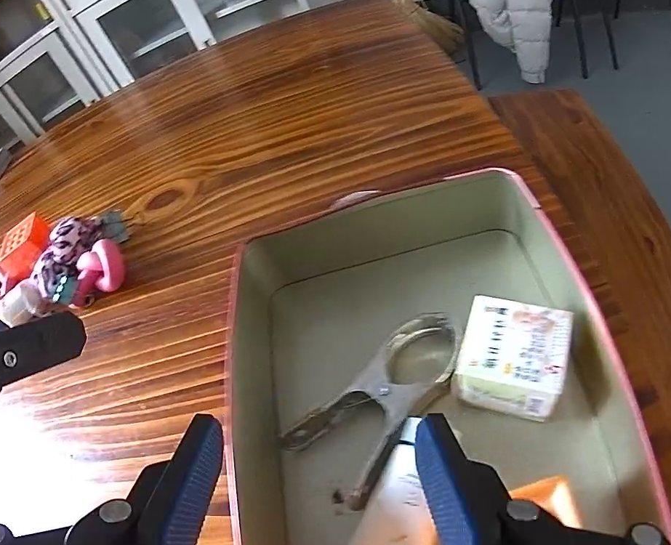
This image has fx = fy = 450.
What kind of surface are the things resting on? They are on a brown wooden tabletop with a visible grain.
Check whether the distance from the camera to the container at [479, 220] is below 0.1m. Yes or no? no
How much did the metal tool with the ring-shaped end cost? I can't tell its price from the photo.
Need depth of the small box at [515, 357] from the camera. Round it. 0.19m
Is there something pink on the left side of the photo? Yes, there is.
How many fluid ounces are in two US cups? Two US cups hold 16 US fluid ounces.
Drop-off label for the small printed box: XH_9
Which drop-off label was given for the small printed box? The drop-off label given is XH_9.
